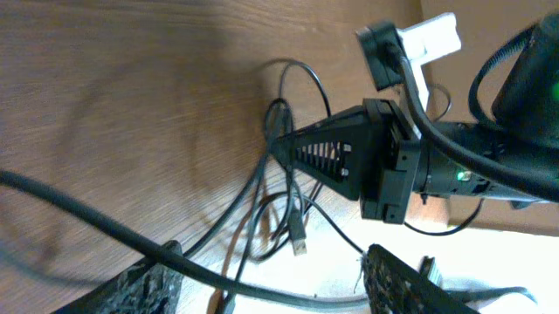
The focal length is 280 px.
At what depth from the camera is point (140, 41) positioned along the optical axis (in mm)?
175

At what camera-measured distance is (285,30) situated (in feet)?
0.954

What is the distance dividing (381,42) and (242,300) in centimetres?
21.3

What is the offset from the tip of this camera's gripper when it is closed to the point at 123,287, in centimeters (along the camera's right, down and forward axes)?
(-3.4, -0.5, -3.2)

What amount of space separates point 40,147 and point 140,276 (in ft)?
0.358

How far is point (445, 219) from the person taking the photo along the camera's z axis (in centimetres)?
85.4

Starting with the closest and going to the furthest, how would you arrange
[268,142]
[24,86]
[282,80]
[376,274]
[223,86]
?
[376,274] → [24,86] → [223,86] → [268,142] → [282,80]

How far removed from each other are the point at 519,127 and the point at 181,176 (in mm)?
217

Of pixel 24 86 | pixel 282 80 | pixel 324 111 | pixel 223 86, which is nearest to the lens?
pixel 24 86

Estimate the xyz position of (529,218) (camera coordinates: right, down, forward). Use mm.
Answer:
(709, 173, 797)

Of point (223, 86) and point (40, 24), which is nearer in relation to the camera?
point (40, 24)

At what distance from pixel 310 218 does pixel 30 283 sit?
22.7cm

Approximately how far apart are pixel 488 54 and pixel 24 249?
3.029 ft

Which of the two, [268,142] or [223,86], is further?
[268,142]

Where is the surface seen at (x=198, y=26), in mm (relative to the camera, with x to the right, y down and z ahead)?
(-60, -97, 209)

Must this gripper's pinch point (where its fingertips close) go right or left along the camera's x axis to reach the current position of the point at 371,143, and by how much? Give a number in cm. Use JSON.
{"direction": "right", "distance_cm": 6.6}

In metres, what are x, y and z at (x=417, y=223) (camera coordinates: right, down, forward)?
(0.303, 0.145, 0.621)

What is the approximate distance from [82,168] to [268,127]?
15.1 cm

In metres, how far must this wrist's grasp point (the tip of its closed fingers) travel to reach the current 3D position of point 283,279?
0.185

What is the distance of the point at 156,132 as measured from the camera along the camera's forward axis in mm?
179

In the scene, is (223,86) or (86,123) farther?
(223,86)

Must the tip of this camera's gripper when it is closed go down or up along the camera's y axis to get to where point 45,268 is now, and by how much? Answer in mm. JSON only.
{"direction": "down", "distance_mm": 18}

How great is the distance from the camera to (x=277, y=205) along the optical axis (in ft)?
0.863

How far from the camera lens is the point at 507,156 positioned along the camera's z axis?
18.7 centimetres

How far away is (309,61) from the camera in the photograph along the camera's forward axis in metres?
0.322

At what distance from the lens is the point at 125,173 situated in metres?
0.163

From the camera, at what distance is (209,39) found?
0.216 meters
